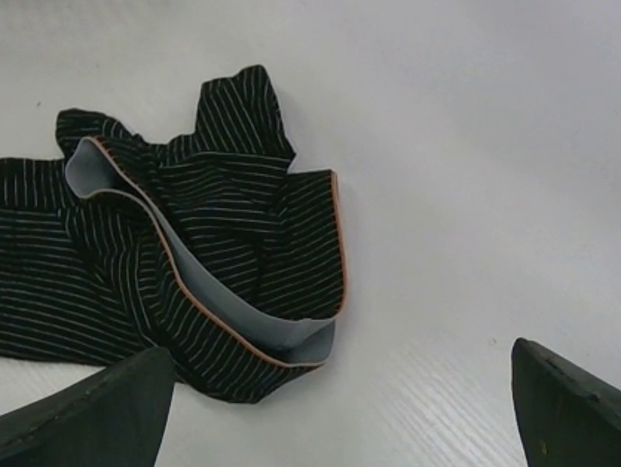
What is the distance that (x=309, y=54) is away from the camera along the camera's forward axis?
406mm

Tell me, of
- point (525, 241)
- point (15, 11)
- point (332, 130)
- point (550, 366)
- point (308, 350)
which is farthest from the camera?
point (15, 11)

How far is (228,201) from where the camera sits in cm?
32.4

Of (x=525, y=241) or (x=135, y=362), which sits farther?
(x=525, y=241)

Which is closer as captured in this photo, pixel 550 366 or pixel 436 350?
pixel 550 366

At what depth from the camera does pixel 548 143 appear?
1.247 ft

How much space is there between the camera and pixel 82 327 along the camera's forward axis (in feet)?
1.113

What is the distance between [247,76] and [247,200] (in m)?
0.083

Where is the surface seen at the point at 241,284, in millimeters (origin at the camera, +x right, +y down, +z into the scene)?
(-37, 29, 326)

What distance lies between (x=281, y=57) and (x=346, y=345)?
0.198m

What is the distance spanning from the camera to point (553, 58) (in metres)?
0.400

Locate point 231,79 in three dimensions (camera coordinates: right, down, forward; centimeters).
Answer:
(-4.7, -9.2, 36.8)

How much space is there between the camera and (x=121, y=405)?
0.119 meters

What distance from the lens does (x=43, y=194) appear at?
0.358 meters

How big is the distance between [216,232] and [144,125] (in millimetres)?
110

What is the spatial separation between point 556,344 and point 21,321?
0.311m

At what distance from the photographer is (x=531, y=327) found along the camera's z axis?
1.121ft

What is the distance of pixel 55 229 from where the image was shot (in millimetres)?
351

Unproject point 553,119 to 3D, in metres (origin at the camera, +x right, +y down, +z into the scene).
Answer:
(0.162, -0.076, 0.385)

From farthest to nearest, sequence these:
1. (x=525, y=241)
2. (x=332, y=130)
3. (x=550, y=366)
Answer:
(x=332, y=130)
(x=525, y=241)
(x=550, y=366)

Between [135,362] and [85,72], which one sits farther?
[85,72]

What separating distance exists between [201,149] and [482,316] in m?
0.194
